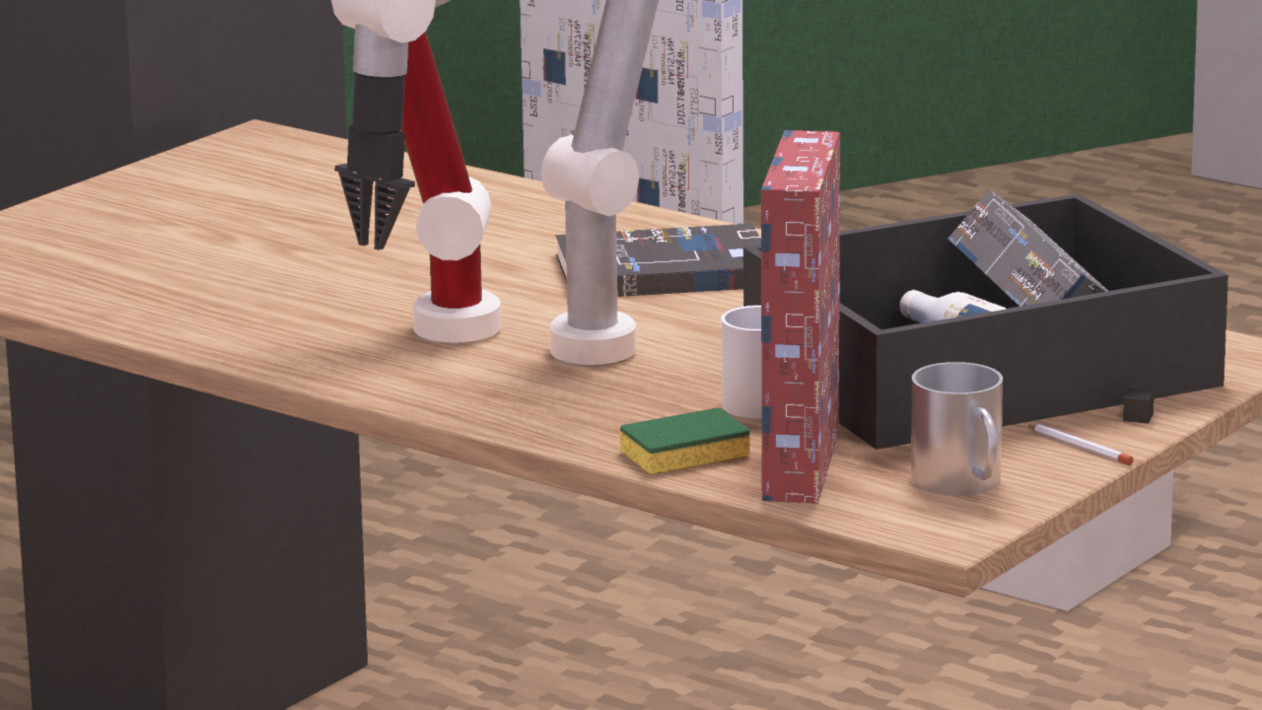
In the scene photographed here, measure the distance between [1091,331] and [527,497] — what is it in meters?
2.20

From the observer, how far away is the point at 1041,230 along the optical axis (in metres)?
4.34

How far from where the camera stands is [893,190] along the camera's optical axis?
754.8 centimetres

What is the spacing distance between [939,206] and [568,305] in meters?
3.29

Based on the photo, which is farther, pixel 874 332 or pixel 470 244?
pixel 470 244

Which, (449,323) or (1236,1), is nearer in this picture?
(449,323)

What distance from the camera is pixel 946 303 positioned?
13.676ft

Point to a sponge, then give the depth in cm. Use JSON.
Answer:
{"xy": [684, 441], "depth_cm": 394.4}

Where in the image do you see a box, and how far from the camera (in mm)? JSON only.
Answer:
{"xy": [800, 316], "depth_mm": 3800}

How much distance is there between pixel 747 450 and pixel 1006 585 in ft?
6.09

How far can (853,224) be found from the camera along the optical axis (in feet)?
24.17

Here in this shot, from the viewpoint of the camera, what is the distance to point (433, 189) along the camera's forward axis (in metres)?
4.25

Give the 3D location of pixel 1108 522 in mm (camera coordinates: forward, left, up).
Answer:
(5764, -679, -237)

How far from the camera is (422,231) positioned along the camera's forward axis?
4.26 meters

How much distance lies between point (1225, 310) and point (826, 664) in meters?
1.56

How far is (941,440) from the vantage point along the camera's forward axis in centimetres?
386.1

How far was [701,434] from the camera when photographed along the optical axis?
3960 millimetres

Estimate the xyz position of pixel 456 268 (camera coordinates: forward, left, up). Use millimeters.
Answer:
(4281, 184, 91)

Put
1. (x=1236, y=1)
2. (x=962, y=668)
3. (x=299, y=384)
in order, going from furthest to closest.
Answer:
(x=1236, y=1) → (x=962, y=668) → (x=299, y=384)
